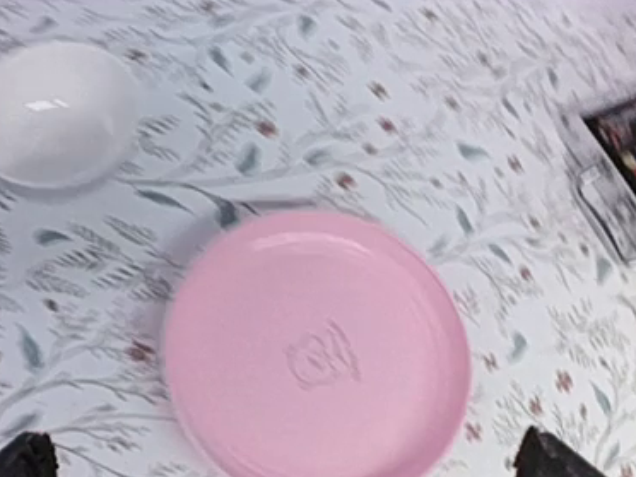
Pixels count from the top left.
Q: Which side of the fingers is the pink plate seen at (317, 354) on, and how far over? Round it.
A: right by 2 cm
Q: L/R offset to the white bowl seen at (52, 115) from the tips? Round it.
A: left by 17 cm
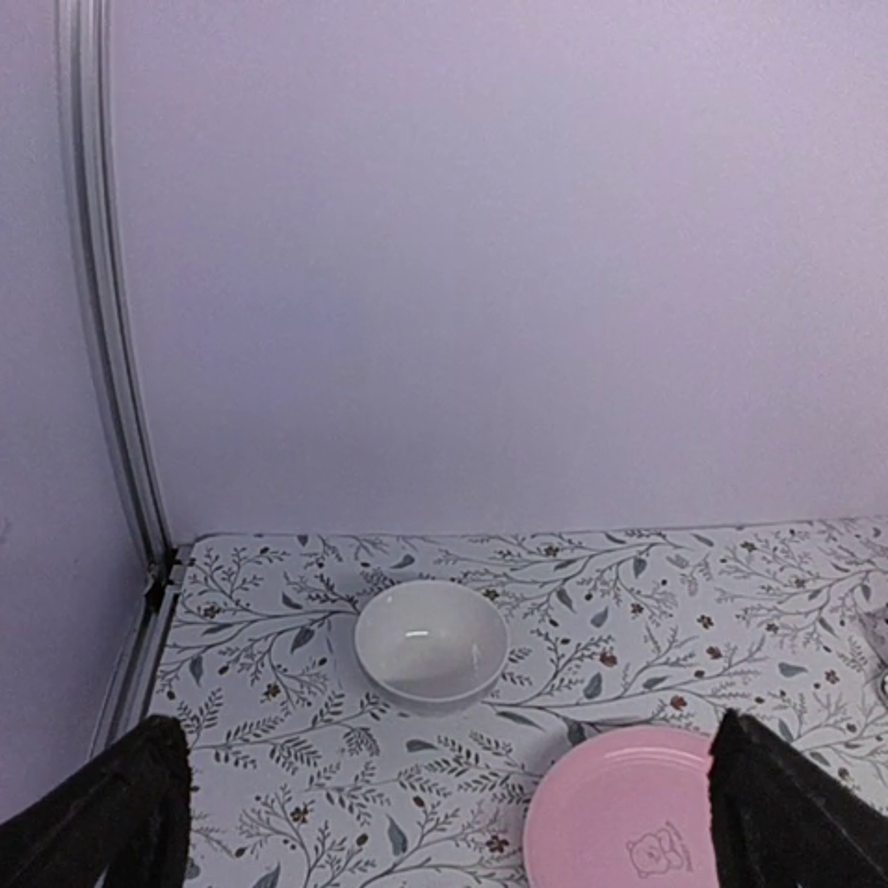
Q: Which side of the fingers is the pink round plate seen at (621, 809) on, and how far over? Round it.
A: right by 12 cm
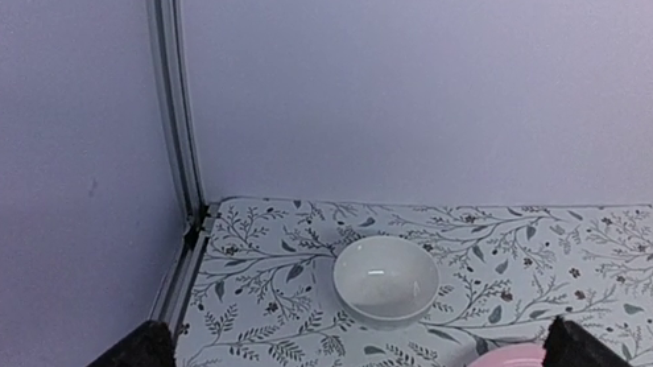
Q: Which side of the fingers is the white bowl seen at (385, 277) on, and how far over? Round it.
A: right by 3 cm
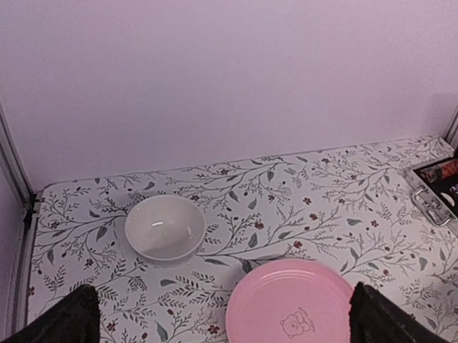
Q: Which side of the fingers is the white bowl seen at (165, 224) on, and how far over? Round it.
A: left by 9 cm
